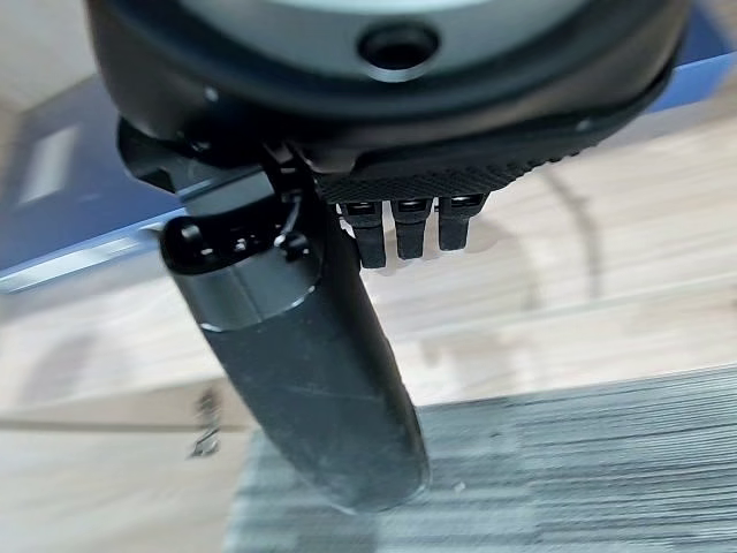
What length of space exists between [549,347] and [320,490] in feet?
0.269

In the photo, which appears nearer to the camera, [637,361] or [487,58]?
[487,58]

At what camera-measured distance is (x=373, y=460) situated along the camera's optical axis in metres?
0.082

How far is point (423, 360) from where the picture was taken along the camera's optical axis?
126 millimetres

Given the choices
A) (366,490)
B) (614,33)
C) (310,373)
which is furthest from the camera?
(366,490)

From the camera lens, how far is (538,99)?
0.045m

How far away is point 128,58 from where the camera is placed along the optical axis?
0.138ft

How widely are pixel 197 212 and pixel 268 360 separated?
0.027 m

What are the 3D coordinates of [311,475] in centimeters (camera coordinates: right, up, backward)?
(-1.4, -4.5, -8.3)

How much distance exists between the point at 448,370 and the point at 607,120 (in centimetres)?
8.9

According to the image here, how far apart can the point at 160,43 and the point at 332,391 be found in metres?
0.058

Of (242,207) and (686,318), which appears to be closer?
(242,207)

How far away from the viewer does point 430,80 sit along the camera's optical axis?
0.144ft

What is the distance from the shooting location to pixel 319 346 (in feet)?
0.200

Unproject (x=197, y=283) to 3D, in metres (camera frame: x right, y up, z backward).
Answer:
(-0.026, 0.000, -0.052)

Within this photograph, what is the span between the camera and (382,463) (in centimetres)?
8.3

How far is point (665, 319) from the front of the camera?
10.4cm

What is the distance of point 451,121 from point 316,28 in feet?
0.066

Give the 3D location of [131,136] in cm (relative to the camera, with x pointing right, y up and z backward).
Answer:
(-3.6, 2.3, -5.3)

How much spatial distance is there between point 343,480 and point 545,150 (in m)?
0.082

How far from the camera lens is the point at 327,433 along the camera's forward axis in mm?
74

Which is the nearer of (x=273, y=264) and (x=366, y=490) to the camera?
(x=273, y=264)

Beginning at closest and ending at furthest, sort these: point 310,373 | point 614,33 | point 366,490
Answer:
point 614,33, point 310,373, point 366,490
